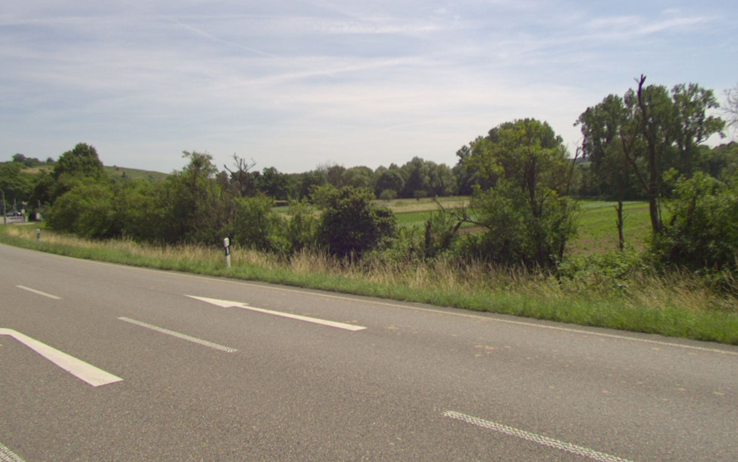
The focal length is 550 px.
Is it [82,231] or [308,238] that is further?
[82,231]

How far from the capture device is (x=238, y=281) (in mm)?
13407

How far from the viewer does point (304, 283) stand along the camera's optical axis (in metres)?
11.9

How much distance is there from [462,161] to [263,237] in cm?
1040

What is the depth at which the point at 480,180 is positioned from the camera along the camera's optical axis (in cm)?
1884

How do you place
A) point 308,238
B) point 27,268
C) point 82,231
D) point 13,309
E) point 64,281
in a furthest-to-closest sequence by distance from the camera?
point 82,231 → point 308,238 → point 27,268 → point 64,281 → point 13,309

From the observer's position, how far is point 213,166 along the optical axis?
34847 mm

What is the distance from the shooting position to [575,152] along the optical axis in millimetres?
17017

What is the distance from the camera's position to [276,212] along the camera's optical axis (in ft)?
80.8

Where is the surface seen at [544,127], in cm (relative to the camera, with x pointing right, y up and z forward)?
(521, 299, 1659)

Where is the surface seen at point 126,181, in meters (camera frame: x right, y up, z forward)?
(-19.98, 3.92, 43.94)

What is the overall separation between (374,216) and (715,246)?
33.8ft

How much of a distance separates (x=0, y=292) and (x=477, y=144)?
45.0ft

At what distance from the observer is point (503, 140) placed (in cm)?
1597

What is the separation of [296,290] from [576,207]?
10.2 metres

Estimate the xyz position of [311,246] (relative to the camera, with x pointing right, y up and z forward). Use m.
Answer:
(-2.36, -0.59, 22.36)

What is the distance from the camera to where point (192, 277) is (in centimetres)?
1448

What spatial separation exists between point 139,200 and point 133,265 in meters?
17.5

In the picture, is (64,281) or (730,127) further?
(730,127)

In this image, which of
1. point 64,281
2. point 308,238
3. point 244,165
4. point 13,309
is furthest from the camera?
point 244,165

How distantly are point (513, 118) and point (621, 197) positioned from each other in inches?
171

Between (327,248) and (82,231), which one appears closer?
(327,248)

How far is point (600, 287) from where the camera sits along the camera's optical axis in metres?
13.0
